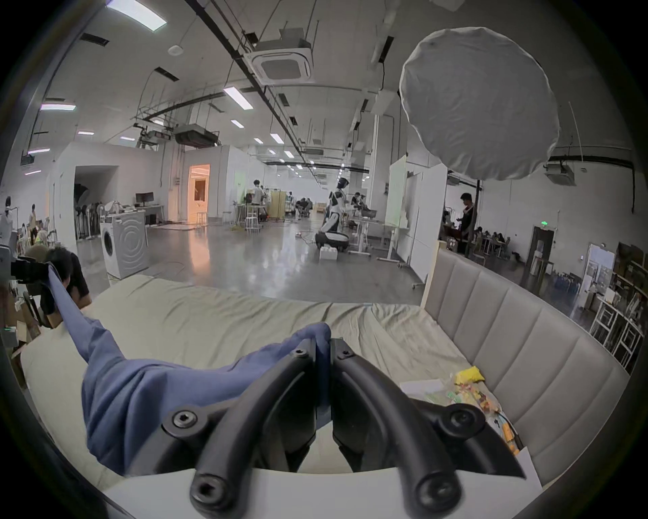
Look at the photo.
(1) Of the surface at (x=445, y=339) and the surface at (x=381, y=362), which is a longer way from the camera?
Solution: the surface at (x=445, y=339)
(2) How much farther off is the surface at (x=230, y=197) than the surface at (x=237, y=273)?
Solution: 3.77 m
(3) how far away is the surface at (x=225, y=321) from the camera in this shot
Solution: 0.72 m
(4) depth of the surface at (x=233, y=185)
Solution: 6.37 m
(5) Can you measure the surface at (x=237, y=273) to the surface at (x=225, y=321)?
Solution: 2.01 m
